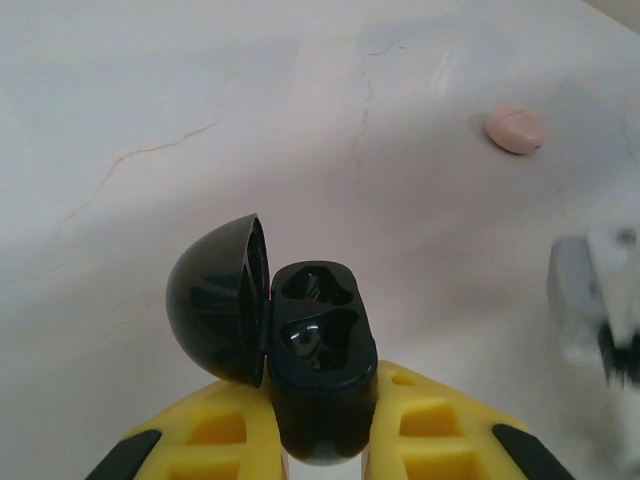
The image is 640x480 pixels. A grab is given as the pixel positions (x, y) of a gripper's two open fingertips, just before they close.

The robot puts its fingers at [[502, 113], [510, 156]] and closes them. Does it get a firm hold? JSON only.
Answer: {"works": true}

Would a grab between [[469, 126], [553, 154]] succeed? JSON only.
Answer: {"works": true}

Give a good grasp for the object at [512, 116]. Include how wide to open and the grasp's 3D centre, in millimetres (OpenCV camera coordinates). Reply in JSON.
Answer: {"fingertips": [[474, 114], [549, 157]], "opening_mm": 72, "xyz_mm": [163, -88, 334]}

